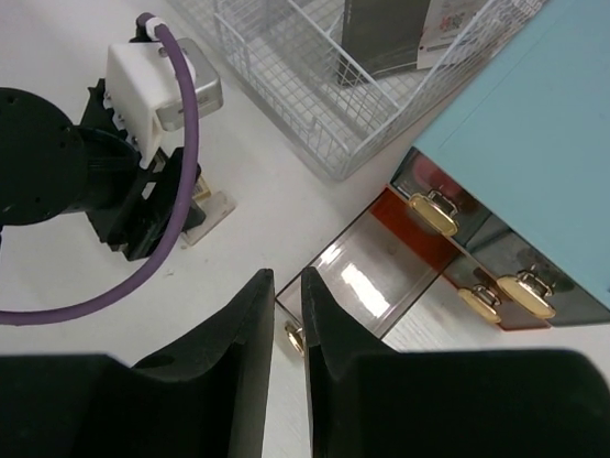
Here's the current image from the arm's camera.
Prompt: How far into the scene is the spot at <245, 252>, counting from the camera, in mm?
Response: approx. 401 mm

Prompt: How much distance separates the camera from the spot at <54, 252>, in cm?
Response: approx. 39.1 cm

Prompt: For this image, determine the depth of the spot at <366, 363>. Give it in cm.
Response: approx. 3.4 cm

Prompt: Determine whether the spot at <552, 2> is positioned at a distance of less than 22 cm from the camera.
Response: no

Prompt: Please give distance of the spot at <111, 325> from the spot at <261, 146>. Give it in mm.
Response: approx. 214 mm

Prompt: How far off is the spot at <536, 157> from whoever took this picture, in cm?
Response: approx. 27.9 cm

